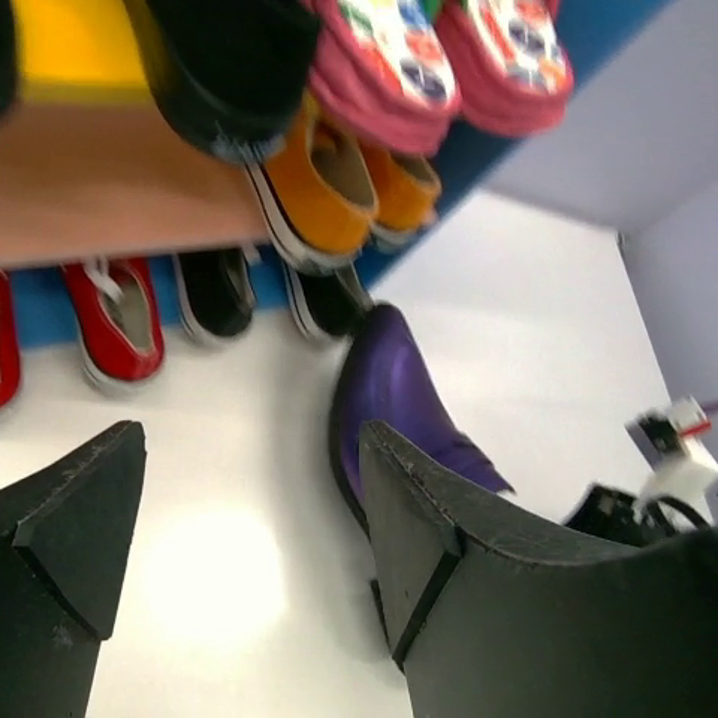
Question: From the wrist camera's view, if the gripper slides left, is it moving away from or toward the dark purple loafer seen at (383, 385)?
Answer: away from

Question: Pulling the yellow top board seen at (81, 59) to centre it in the picture: is the trailing edge its left or right side?
Answer: left

